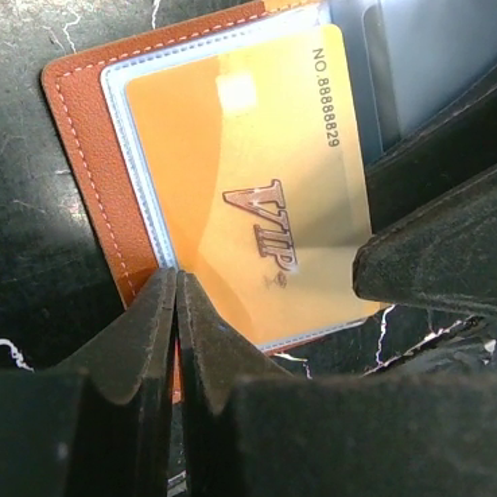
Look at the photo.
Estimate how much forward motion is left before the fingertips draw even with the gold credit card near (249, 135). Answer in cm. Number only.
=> 2.6
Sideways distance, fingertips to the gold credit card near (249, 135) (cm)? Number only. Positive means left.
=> -2.0
